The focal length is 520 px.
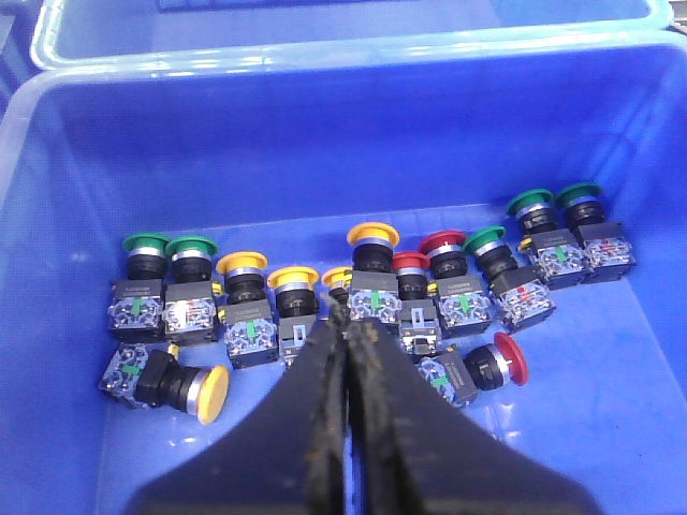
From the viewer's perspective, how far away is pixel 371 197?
17.14 inches

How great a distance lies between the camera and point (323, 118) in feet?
1.16

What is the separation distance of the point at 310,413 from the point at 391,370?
0.064 feet

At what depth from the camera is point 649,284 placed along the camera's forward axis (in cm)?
39.7

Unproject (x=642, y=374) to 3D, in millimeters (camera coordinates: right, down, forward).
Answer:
(213, 101, 380)

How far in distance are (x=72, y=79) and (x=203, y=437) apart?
9.33 inches

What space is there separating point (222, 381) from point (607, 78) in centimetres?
32.9

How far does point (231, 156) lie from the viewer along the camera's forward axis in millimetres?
373

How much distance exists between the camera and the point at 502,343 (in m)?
0.36

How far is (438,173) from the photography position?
0.42 m

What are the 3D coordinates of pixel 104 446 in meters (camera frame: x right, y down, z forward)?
(-0.155, 0.138, 0.343)

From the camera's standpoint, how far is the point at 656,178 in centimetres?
38.1

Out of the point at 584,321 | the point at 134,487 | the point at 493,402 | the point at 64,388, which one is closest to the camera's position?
the point at 64,388

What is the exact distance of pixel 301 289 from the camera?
377 mm

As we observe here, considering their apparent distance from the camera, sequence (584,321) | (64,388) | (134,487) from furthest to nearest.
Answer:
(584,321) → (134,487) → (64,388)

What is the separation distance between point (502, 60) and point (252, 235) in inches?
9.15

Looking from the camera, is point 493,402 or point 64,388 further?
point 493,402

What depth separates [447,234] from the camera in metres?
0.41

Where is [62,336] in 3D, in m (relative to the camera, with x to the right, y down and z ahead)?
(-0.163, 0.059, 0.307)

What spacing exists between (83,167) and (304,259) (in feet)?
0.56

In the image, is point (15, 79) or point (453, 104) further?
point (15, 79)

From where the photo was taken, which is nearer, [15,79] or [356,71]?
[356,71]

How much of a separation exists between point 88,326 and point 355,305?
0.566 feet
